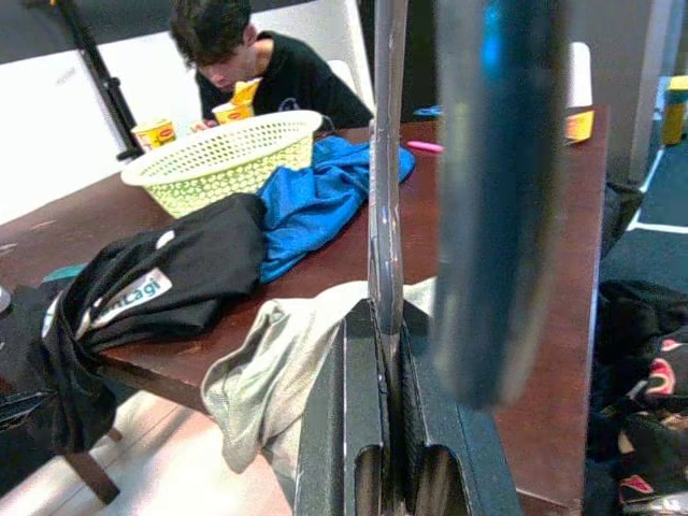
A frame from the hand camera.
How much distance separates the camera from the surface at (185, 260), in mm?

421 mm

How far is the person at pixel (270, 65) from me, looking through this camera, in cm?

112.7 cm

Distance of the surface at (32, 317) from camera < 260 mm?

nope

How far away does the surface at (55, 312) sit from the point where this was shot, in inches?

16.4 in

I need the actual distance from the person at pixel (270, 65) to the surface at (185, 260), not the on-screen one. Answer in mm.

857 mm

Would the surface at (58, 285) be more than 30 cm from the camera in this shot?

yep

